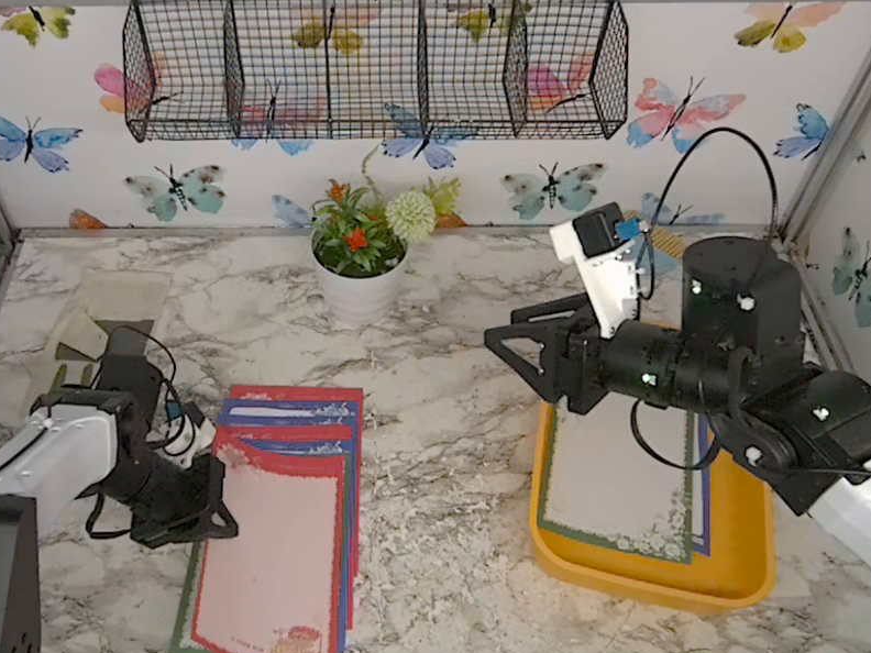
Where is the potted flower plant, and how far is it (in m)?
(361, 239), 1.012 m
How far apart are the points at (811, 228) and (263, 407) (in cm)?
84.6
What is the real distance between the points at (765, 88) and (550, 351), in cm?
68.3
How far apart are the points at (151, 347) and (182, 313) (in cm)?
6.8
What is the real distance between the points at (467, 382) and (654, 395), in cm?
47.2
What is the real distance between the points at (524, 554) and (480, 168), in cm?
55.2
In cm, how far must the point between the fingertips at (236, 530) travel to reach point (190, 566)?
6.6
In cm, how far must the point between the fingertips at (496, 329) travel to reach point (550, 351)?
8.2
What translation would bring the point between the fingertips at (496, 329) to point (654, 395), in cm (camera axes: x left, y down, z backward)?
-9.8, 4.5, 9.5
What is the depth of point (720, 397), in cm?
56.1
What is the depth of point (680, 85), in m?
1.091
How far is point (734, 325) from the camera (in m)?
0.529
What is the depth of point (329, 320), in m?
1.131
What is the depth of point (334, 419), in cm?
103.2
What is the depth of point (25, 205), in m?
1.235
